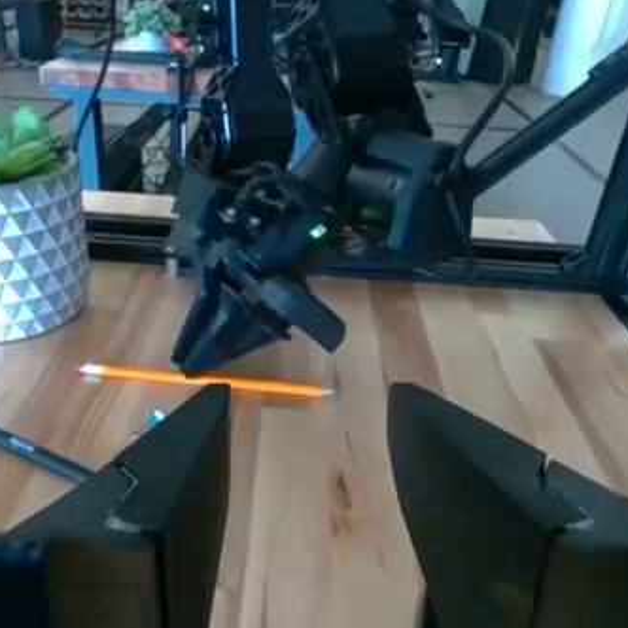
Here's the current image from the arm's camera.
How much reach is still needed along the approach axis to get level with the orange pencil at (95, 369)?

about 31.6 cm

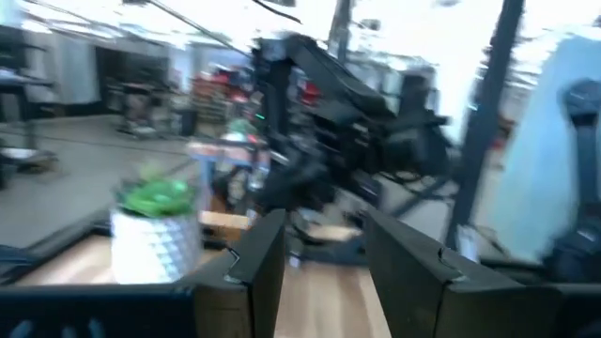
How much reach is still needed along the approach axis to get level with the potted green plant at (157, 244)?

about 29.0 cm

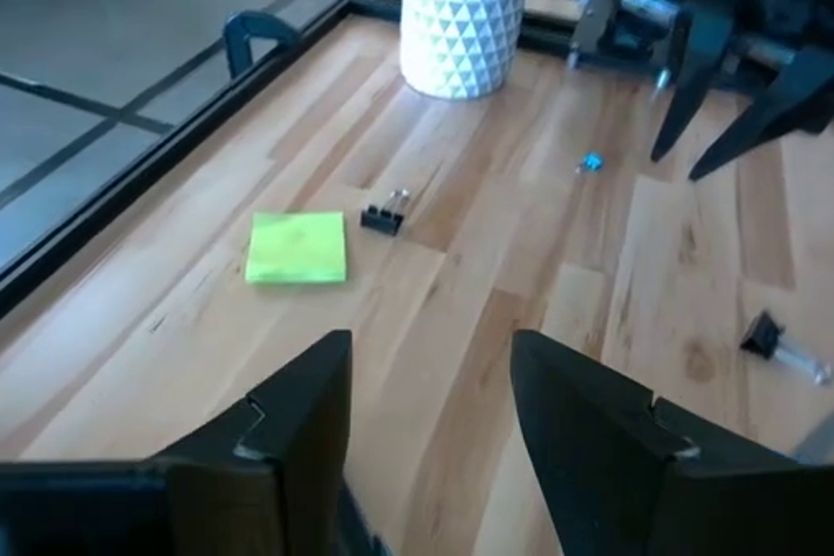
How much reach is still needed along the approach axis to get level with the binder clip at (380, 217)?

about 34.2 cm

